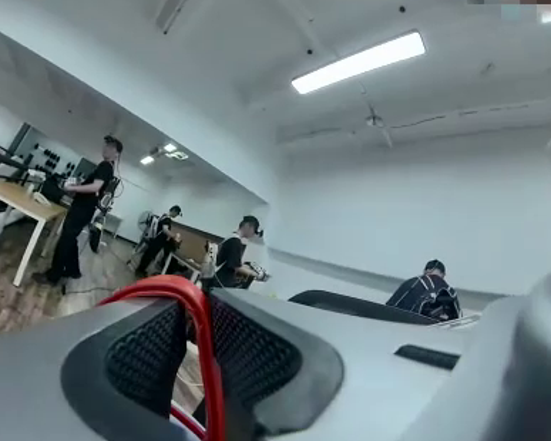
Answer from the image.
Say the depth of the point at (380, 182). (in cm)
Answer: The depth is 278.7 centimetres.
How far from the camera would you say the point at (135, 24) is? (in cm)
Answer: Looks like 159.9 centimetres.
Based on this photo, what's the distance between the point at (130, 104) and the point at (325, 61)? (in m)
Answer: Best guess: 2.367 metres.
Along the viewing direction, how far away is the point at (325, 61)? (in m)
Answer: I'd estimate 2.205 metres.
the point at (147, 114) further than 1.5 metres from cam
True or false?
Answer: true
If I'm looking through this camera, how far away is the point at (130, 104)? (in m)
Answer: About 1.788 metres.
